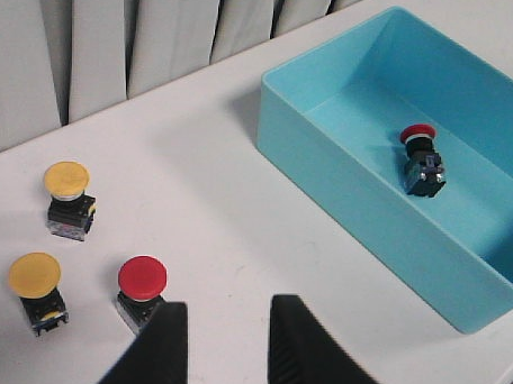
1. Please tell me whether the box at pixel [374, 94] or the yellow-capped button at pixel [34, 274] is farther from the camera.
The box
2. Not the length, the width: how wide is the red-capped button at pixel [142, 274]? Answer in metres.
0.037 metres
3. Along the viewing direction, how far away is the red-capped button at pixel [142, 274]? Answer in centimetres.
43.8 centimetres
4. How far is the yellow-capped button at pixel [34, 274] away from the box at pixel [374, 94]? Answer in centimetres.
48.3 centimetres
